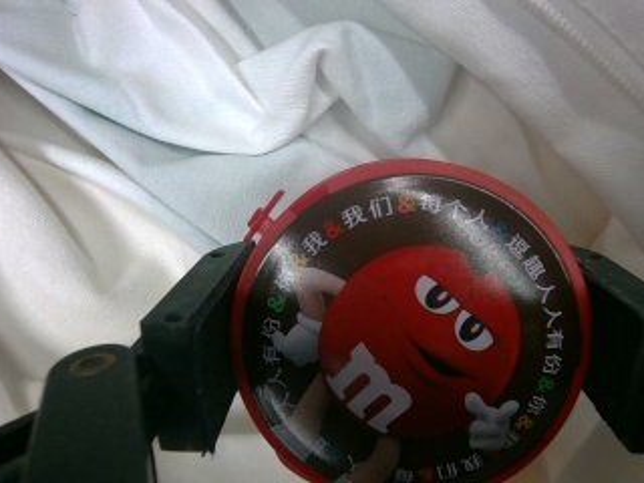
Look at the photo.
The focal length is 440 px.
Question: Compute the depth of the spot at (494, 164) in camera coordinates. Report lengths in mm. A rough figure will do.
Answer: 142

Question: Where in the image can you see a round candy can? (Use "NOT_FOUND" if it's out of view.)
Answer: (409, 327)

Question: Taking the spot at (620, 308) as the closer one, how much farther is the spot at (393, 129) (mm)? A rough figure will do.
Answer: 78

